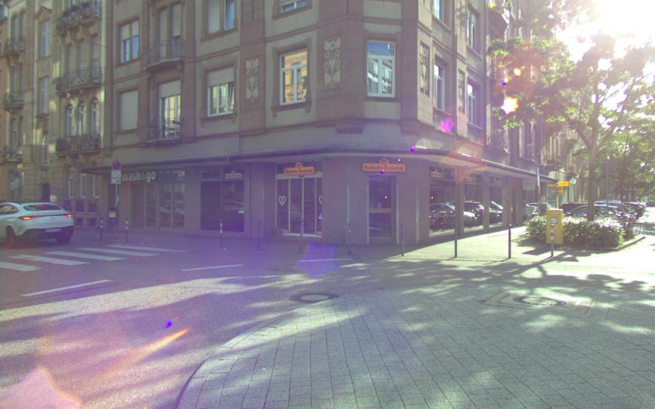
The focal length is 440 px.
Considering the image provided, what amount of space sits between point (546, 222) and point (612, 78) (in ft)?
17.7

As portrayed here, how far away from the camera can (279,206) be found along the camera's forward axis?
1804cm

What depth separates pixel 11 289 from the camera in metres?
8.32

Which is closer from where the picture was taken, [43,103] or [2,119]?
[43,103]

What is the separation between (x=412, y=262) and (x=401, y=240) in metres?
3.83

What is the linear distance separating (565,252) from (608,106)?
24.7 ft

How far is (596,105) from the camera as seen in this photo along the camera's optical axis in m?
19.0

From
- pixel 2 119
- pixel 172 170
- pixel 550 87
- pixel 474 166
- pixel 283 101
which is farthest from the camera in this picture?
pixel 2 119

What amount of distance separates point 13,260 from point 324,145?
32.2 feet

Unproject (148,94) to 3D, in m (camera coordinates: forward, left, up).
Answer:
(22.02, 8.80, 5.25)

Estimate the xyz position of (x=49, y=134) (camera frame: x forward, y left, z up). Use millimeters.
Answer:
(28955, 17759, 4404)

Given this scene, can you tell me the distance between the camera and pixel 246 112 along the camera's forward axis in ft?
58.7

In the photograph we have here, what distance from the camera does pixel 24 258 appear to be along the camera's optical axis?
43.2 feet

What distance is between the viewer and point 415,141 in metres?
15.5

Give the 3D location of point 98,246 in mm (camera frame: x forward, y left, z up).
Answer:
(16327, 8191, -1442)

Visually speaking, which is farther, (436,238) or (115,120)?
(115,120)

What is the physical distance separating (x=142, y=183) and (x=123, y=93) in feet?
16.8

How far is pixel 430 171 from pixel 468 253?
403 centimetres

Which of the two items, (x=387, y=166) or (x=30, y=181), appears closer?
(x=387, y=166)

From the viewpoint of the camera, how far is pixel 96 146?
24.7 metres

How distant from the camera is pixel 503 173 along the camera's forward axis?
23625mm

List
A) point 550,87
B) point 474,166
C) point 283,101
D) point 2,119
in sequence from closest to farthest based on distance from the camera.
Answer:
point 550,87
point 283,101
point 474,166
point 2,119

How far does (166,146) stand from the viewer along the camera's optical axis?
69.9 ft
